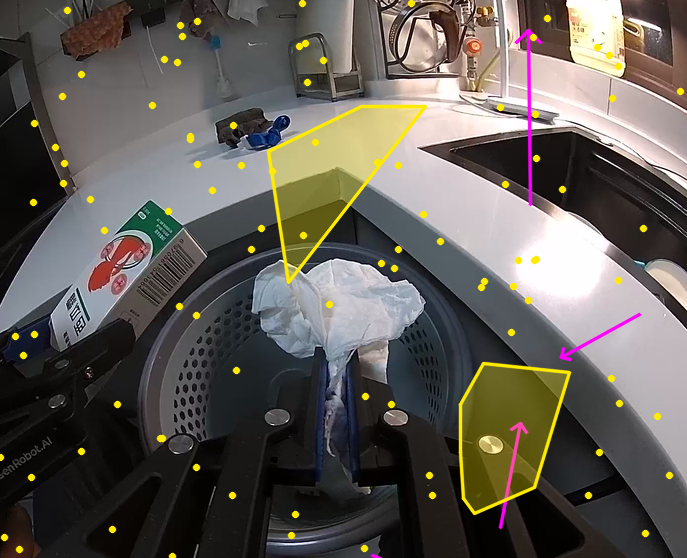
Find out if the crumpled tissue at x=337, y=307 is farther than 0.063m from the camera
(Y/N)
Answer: Y
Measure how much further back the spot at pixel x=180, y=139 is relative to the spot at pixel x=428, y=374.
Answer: My estimate is 0.336m.
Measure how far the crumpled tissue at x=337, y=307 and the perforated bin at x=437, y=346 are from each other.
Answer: roughly 0.140m
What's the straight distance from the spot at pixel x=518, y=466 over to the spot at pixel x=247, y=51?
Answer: Around 0.875m.
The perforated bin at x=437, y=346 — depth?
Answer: Looks like 0.228m.
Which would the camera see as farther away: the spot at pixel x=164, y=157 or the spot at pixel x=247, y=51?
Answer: The spot at pixel x=247, y=51, it's more distant.
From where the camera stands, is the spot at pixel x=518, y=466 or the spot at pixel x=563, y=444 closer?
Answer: It's the spot at pixel x=518, y=466.
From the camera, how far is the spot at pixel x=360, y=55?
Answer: I'd say 0.535m.
